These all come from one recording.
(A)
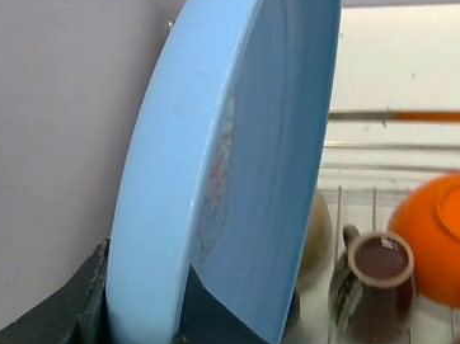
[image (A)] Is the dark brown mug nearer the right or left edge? right
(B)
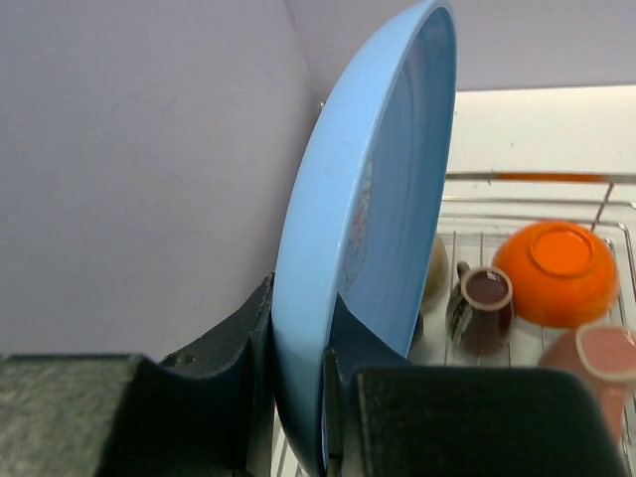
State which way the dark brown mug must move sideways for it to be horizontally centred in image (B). left
